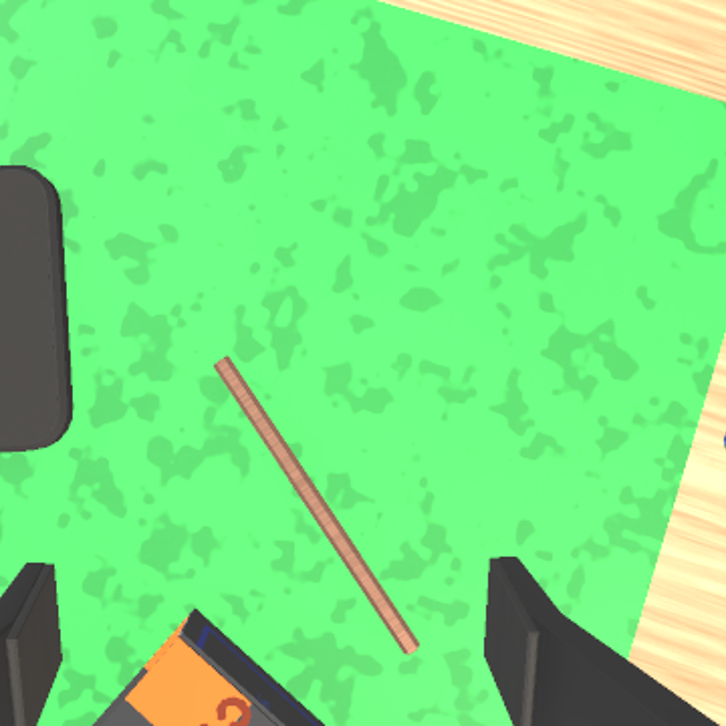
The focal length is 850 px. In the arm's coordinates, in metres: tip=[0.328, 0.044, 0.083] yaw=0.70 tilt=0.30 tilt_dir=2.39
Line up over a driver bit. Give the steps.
Driver bit: at (317, 507)
Where the gripper would land: (277, 580)
Gap right in the image ≈ 0.010 m
Gap up in the image ≈ 0.018 m
Image right, in the arm's axes = (cos(yaw), sin(yaw)) = (cos(0.70), sin(0.70)) = (0.765, 0.644)
Image up, in the arm's axes = (-sin(yaw), cos(yaw)) = (-0.644, 0.765)
Move = gap right × image right + gap up × image up = 0.010 × (0.765, 0.644) + 0.018 × (-0.644, 0.765) = (-0.004, 0.020) m
New position = tip + move = (0.328, 0.044) + (-0.004, 0.020) = (0.324, 0.064) m
Length of the move = √((-0.004)² + 0.020²) = 0.02040 m
Lined up before the move (within 0.02 m)? 0.02040 ≥ 0.02, so no
